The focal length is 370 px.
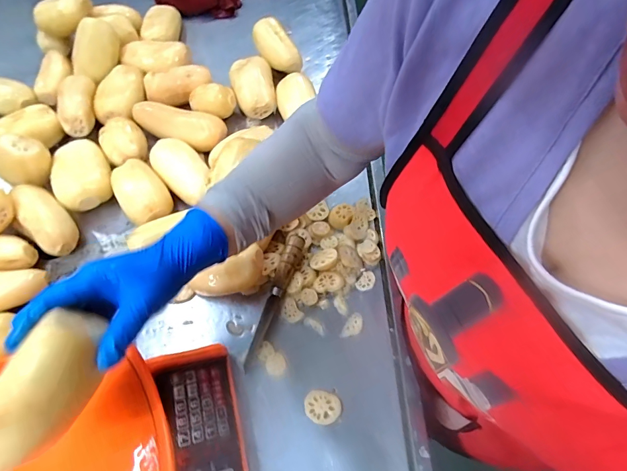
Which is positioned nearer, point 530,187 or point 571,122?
point 571,122

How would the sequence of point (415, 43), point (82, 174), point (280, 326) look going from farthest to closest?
point (82, 174), point (280, 326), point (415, 43)

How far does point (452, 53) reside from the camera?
0.23 meters

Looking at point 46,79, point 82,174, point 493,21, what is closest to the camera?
point 493,21

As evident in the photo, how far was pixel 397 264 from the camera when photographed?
29.3cm

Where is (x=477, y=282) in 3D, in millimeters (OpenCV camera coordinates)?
(104, 30, 238)

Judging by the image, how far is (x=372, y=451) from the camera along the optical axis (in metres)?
0.47

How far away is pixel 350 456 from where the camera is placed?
47.3cm

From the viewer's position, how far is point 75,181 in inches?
22.95

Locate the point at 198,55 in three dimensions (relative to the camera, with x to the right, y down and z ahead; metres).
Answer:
(-0.258, -0.404, 0.842)

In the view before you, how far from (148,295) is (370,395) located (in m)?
0.33

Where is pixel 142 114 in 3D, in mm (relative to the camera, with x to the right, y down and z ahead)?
(-309, -218, 677)

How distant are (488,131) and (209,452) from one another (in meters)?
0.43

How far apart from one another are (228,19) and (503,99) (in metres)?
0.84

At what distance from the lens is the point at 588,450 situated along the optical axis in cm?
20.6

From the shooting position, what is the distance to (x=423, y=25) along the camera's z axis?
0.23m

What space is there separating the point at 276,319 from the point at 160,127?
401mm

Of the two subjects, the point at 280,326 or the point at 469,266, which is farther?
the point at 280,326

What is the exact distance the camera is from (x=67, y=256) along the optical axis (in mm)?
594

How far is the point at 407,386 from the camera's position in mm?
486

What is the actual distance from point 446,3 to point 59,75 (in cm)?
79.7

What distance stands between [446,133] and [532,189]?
6.2cm

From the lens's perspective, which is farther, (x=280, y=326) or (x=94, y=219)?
(x=94, y=219)
